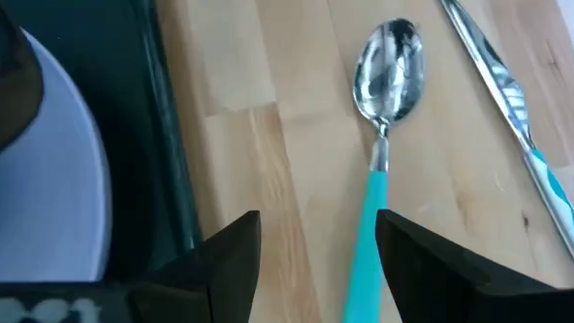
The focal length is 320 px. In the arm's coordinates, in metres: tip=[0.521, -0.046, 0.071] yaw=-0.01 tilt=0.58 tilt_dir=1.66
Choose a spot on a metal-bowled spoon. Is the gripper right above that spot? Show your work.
Metal-bowled spoon: pixel (389, 78)
Where the gripper would land: (320, 230)
Gap right in the image: about 0.036 m
Gap up in the image: about 0.074 m
Image right, in the arm's axes = (cos(yaw), sin(yaw)) = (cos(-0.01), sin(-0.01)) = (1.000, -0.010)
Image up, in the arm's axes = (-sin(yaw), cos(yaw)) = (0.010, 1.000)
Move = gap right * image right + gap up * image up = 0.036 * (1.000, -0.010) + 0.074 * (0.010, 1.000) = (0.037, 0.074) m
Goal = tip + move = (0.521, -0.046) + (0.037, 0.074) = (0.558, 0.028) m
Distance to move = sqrt(0.037^2 + 0.074^2) = 0.083 m
Lined up (within 0.02 m)? 0.083 >= 0.02, so no
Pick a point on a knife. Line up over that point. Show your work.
Knife: pixel (507, 93)
Where the gripper would land: (320, 230)
Gap right in the image: about 0.101 m
Gap up in the image: about 0.071 m
Image right, in the arm's axes = (cos(yaw), sin(yaw)) = (cos(-0.01), sin(-0.01)) = (1.000, -0.010)
Image up, in the arm's axes = (-sin(yaw), cos(yaw)) = (0.010, 1.000)
Move = gap right * image right + gap up * image up = 0.101 * (1.000, -0.010) + 0.071 * (0.010, 1.000) = (0.102, 0.070) m
Goal = tip + move = (0.521, -0.046) + (0.102, 0.070) = (0.623, 0.024) m
Distance to move = sqrt(0.102^2 + 0.070^2) = 0.124 m
Already lined up (within 0.02 m)? 0.124 >= 0.02, so no
